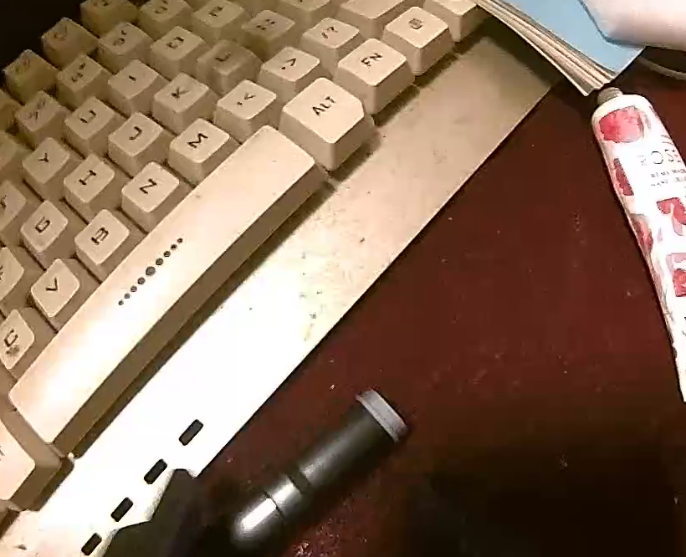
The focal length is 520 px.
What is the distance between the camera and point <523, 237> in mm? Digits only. 148
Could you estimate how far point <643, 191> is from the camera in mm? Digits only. 141
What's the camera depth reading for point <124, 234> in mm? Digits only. 127
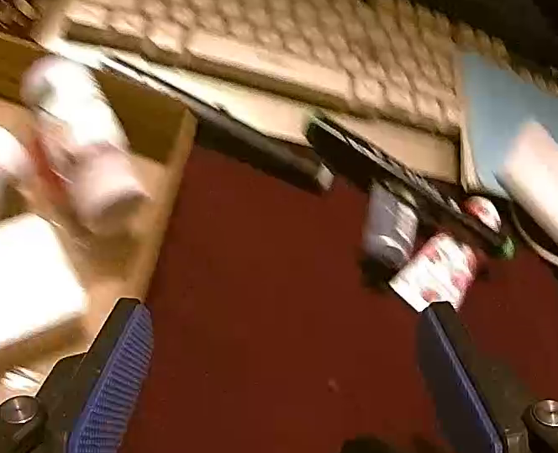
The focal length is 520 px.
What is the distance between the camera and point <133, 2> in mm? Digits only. 284
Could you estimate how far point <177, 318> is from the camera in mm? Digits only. 221
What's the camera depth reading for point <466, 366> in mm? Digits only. 91
